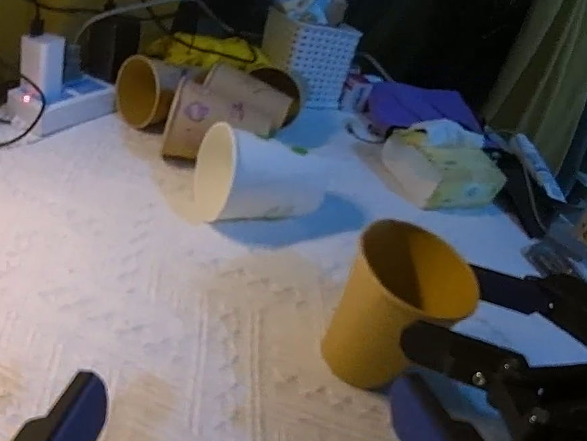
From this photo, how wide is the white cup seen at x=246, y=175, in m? 0.057 m
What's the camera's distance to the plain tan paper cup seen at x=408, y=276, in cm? 23.2 cm
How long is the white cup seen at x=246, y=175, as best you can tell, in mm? 96 mm
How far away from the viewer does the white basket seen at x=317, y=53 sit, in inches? 18.1 in
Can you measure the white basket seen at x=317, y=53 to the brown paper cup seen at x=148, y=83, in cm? 22.3 cm
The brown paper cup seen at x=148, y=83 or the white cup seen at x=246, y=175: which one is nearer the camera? the white cup
